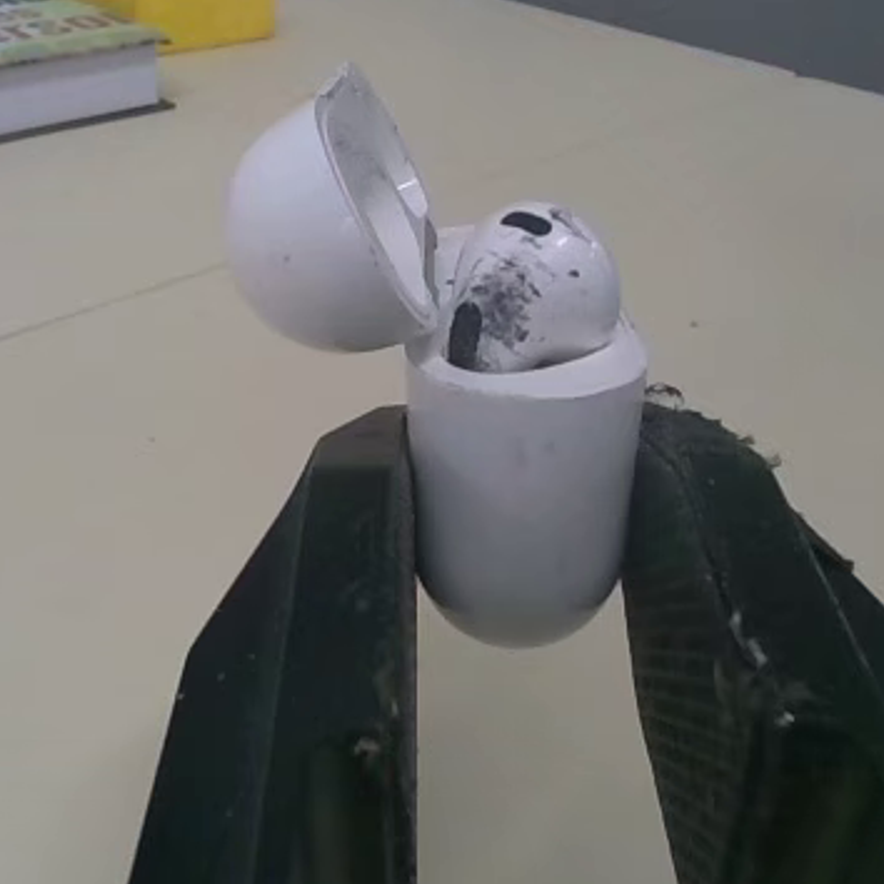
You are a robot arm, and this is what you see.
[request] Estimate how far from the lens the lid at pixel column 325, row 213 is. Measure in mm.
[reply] I'd say 74 millimetres.
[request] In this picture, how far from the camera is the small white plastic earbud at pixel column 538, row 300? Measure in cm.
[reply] The camera is 8 centimetres from the small white plastic earbud at pixel column 538, row 300.
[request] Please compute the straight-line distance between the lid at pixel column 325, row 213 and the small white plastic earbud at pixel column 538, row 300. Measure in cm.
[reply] About 2 centimetres, straight-line.
